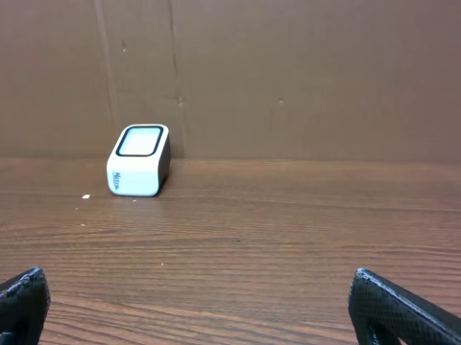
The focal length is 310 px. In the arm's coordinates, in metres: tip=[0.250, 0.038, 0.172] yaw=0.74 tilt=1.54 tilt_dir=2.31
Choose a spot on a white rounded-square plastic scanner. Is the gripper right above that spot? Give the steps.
White rounded-square plastic scanner: at (138, 161)
Spot straight below the gripper: below the image
Error right in the image ≈ -0.108 m
Error up in the image ≈ 0.398 m
Image right, in the arm's axes = (cos(yaw), sin(yaw)) = (cos(0.74), sin(0.74)) = (0.738, 0.674)
Image up, in the arm's axes = (-sin(yaw), cos(yaw)) = (-0.674, 0.738)
Move = error right × image right + error up × image up = -0.108 × (0.738, 0.674) + 0.398 × (-0.674, 0.738) = (-0.348, 0.221) m
Goal = tip + move = (0.250, 0.038) + (-0.348, 0.221) = (-0.098, 0.259) m
Distance to move = √((-0.348)² + 0.221²) = 0.412 m
Lined up (within 0.02 m)? 0.412 ≥ 0.02, so no
